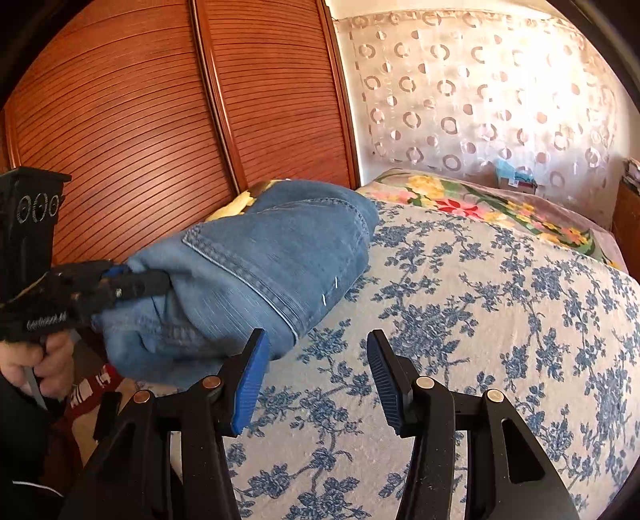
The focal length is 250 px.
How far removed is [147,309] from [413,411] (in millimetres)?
163

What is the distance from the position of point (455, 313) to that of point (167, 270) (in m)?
0.254

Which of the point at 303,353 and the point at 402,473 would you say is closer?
the point at 402,473

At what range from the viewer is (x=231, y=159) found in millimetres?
721

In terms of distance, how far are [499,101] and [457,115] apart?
361mm

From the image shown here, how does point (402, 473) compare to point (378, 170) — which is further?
point (378, 170)

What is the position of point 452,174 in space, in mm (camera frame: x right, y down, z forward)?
(1006, -761, 1642)

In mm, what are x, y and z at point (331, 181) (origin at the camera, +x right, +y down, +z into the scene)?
(54, -441, 1145)

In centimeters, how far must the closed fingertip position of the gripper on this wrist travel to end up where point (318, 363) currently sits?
9.7

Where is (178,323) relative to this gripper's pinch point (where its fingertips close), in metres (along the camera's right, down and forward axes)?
(-0.092, -0.005, 0.017)

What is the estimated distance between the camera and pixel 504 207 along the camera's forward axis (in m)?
0.815

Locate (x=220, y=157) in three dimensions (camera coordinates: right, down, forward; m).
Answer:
(-0.312, -0.370, 0.704)

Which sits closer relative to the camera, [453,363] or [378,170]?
[453,363]

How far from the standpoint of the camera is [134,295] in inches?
5.33

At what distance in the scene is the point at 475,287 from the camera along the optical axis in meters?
0.246

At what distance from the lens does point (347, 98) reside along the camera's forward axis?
104.3 cm

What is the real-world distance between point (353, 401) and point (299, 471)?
70mm

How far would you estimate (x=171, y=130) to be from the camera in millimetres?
541

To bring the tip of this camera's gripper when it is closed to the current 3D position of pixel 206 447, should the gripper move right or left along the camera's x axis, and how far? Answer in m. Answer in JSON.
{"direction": "left", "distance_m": 0.030}

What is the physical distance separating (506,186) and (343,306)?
159.6 cm

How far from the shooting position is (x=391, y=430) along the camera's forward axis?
6.23 inches

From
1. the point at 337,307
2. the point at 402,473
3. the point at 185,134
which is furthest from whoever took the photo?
the point at 185,134

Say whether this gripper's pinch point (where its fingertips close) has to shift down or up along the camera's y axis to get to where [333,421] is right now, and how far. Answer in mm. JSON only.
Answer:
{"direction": "down", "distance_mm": 76}

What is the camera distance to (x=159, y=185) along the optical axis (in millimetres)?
581

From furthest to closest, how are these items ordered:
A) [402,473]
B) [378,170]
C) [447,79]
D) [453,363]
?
[378,170] > [447,79] > [453,363] > [402,473]

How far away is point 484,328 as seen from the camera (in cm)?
20.7

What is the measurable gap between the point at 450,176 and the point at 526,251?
1.729 metres
